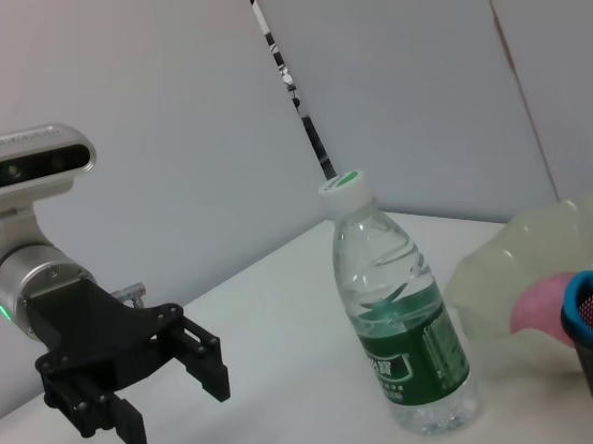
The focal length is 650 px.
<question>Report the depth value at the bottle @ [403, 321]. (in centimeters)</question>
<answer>40.0 cm</answer>
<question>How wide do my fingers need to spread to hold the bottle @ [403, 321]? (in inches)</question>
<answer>2.3 in</answer>
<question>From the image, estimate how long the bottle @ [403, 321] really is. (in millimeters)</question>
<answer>182 mm</answer>
